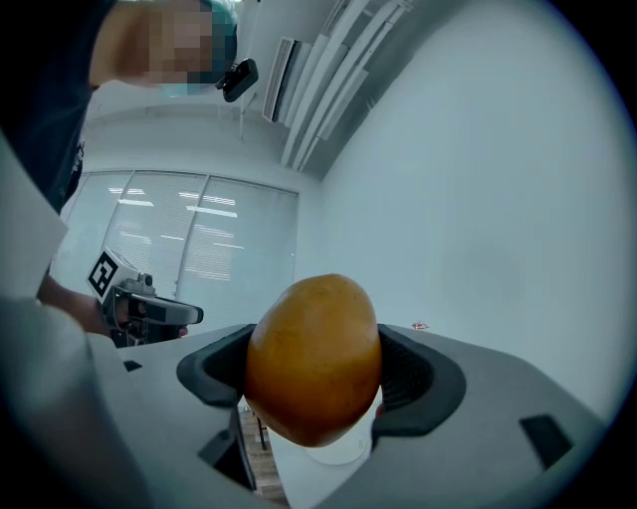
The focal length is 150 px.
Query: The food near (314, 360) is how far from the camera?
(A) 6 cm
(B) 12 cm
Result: (A)
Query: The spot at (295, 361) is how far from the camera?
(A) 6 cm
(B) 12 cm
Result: (A)
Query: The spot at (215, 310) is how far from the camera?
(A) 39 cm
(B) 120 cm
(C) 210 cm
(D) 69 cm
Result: (B)
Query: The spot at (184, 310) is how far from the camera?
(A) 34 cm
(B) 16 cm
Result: (B)
